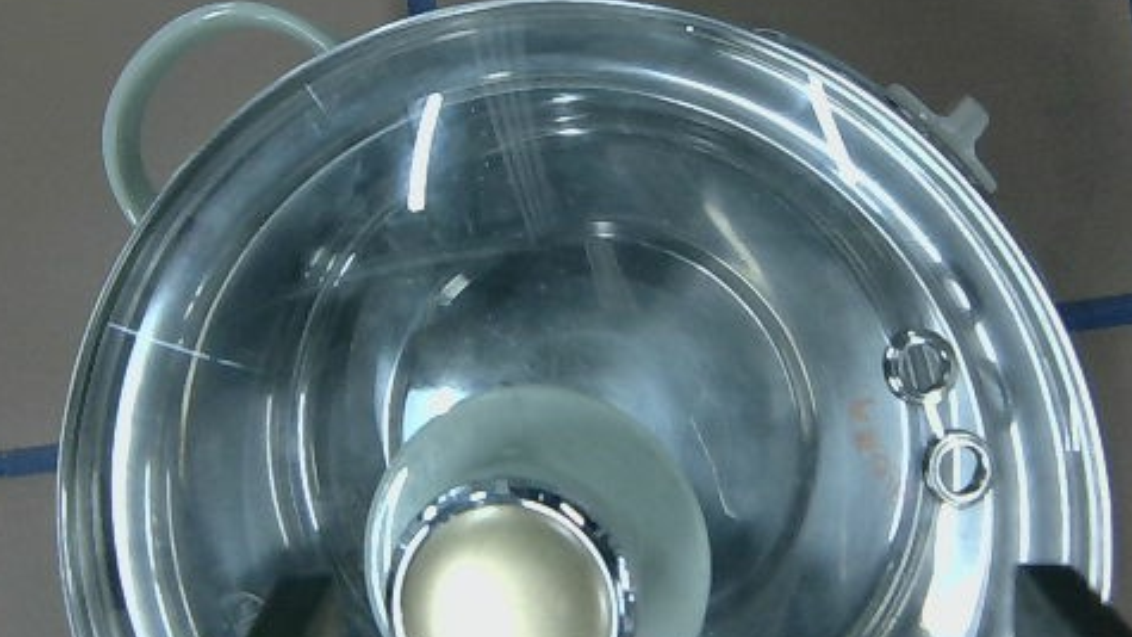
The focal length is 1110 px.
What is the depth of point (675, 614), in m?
0.21
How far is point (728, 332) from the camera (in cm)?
33.0
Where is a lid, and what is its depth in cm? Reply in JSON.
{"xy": [651, 211], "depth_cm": 32.4}
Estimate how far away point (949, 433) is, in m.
0.27
